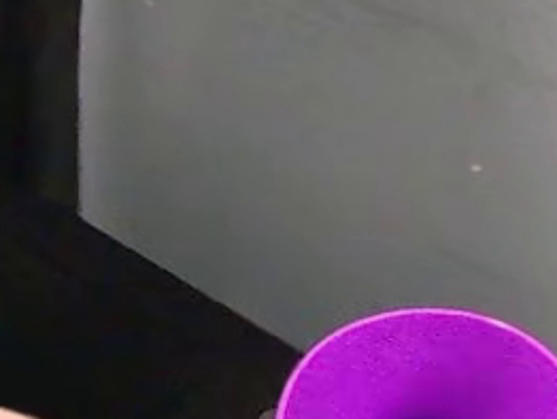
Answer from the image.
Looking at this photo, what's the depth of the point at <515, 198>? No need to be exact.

733 mm

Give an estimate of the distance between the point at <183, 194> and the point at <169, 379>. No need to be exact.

502 mm

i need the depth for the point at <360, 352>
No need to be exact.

155 mm

